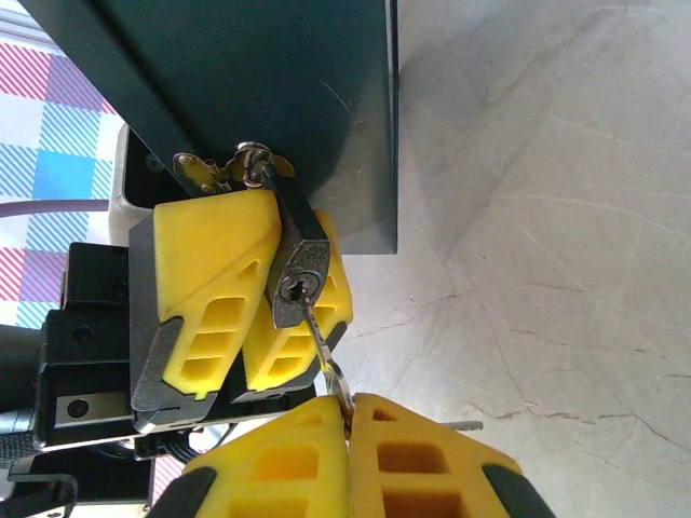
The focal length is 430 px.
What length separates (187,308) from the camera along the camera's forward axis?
10.4 centimetres

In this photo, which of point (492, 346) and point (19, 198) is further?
point (19, 198)

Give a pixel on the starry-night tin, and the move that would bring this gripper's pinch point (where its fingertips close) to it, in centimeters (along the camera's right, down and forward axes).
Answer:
[270, 86], offset (-1.9, -7.8, 1.1)

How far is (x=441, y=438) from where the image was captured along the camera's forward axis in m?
0.071

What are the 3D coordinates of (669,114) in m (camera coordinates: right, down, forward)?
(0.088, -0.039, 0.112)

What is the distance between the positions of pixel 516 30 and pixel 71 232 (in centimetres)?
78.4

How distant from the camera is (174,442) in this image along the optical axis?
0.175 metres

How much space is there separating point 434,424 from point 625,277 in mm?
80

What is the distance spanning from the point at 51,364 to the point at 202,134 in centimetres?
8.6

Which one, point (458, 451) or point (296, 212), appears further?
point (296, 212)

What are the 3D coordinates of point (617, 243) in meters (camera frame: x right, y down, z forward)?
(0.080, -0.005, 0.121)

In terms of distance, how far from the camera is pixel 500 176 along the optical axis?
167 mm

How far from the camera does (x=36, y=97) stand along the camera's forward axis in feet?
2.395

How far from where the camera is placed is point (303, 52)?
9.5cm

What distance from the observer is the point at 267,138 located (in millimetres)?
121

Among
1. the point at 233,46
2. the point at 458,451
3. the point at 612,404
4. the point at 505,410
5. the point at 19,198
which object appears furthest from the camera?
the point at 19,198

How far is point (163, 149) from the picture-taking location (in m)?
0.123

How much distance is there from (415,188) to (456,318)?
0.248 ft
